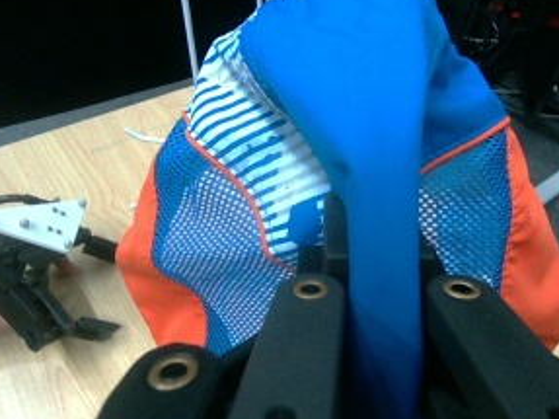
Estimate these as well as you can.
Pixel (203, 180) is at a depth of 12.5 centimeters.
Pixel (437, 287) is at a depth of 7.3 centimeters.
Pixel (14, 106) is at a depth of 152.8 centimeters.
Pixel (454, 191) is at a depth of 10.5 centimeters.
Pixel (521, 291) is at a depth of 11.0 centimeters.
